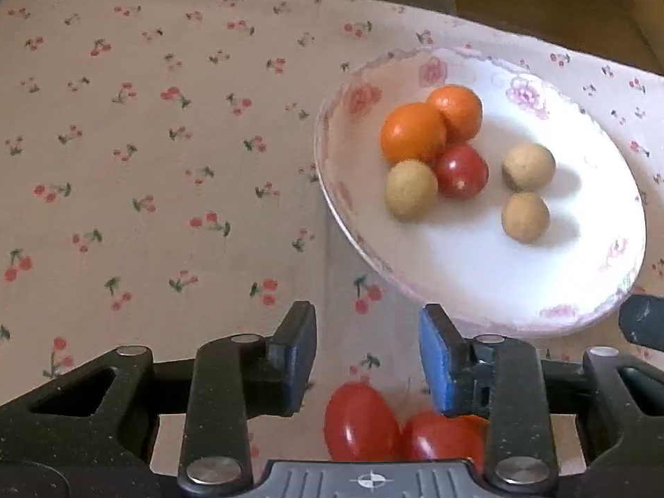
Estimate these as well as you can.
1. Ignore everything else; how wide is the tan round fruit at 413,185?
2.6 centimetres.
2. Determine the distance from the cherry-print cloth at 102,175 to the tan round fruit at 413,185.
15.5 centimetres.
